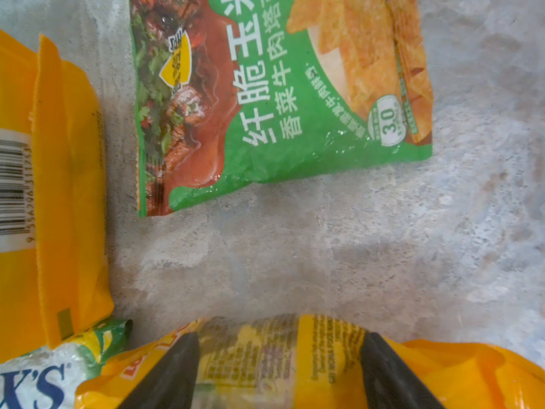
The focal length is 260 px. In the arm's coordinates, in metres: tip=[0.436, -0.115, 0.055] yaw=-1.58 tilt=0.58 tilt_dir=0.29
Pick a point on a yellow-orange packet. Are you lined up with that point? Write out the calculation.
Yellow-orange packet: pixel (253, 351)
Spot straight below the gripper: (276, 346)
Gap right in the picture: about -0.009 m
Gap up in the picture: about -0.002 m
Picture right, in the arm's axes = (cos(yaw), sin(yaw)) = (cos(-1.58), sin(-1.58)) = (-0.009, -1.000)
Picture up, in the arm's axes = (-sin(yaw), cos(yaw)) = (1.000, -0.009)
Move = gap right * picture right + gap up * picture up = -0.009 * (-0.009, -1.000) + (-0.002) * (1.000, -0.009) = (-0.002, 0.009) m
Goal = tip + move = (0.436, -0.115) + (-0.002, 0.009) = (0.434, -0.106) m
Length of the move = sqrt((-0.002)^2 + 0.009^2) = 0.009 m
Lined up (within 0.02 m)? 0.009 < 0.02, so yes
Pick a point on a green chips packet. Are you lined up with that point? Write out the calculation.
Green chips packet: pixel (282, 69)
Spot straight below the gripper: (276, 346)
Gap right in the picture: about 0.001 m
Gap up in the picture: about 0.103 m
Picture right, in the arm's axes = (cos(yaw), sin(yaw)) = (cos(-1.58), sin(-1.58)) = (-0.009, -1.000)
Picture up, in the arm's axes = (-sin(yaw), cos(yaw)) = (1.000, -0.009)
Move = gap right * picture right + gap up * picture up = 0.001 * (-0.009, -1.000) + 0.103 * (1.000, -0.009) = (0.103, -0.002) m
Goal = tip + move = (0.436, -0.115) + (0.103, -0.002) = (0.539, -0.117) m
Length of the move = sqrt(0.103^2 + (-0.002)^2) = 0.103 m
Lined up (within 0.02 m)? 0.103 >= 0.02, so no
